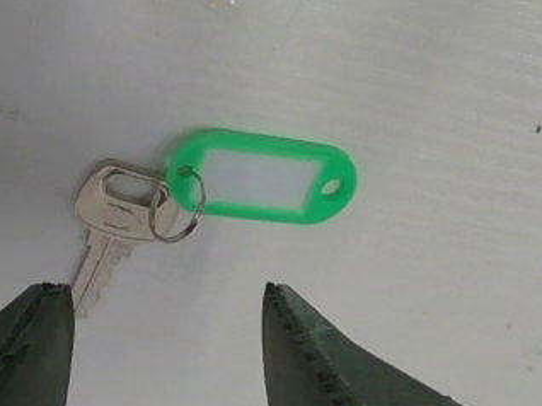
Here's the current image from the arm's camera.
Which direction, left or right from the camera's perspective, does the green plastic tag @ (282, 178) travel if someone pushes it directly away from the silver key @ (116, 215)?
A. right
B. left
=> A.
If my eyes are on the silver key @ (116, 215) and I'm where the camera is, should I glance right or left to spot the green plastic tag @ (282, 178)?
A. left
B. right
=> B.
